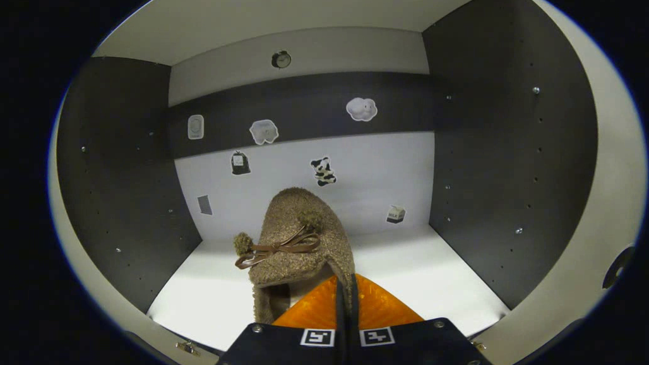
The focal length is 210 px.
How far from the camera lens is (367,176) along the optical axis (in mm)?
361

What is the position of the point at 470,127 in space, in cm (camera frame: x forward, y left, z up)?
(21.4, -19.9, 8.6)

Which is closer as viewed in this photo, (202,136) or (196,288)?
(196,288)

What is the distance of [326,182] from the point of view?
1.197ft

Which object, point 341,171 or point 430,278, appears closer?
point 430,278

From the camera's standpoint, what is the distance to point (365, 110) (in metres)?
0.322

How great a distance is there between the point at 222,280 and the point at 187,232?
0.547 feet

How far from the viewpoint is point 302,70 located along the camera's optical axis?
0.300m

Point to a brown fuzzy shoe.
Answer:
(298, 243)

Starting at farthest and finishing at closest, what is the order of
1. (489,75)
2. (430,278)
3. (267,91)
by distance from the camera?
(267,91) → (430,278) → (489,75)

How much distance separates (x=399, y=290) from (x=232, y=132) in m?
0.405

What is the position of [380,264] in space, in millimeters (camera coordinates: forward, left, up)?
(301, -90, -157)

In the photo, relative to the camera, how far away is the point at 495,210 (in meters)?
0.181

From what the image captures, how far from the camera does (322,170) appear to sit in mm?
357

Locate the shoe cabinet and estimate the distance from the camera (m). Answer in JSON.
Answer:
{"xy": [494, 154], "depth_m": 0.176}

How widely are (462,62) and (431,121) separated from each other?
15.1cm

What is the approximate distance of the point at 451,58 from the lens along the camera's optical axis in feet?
0.666

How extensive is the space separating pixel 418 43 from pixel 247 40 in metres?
0.333

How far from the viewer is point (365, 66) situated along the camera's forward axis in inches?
11.63
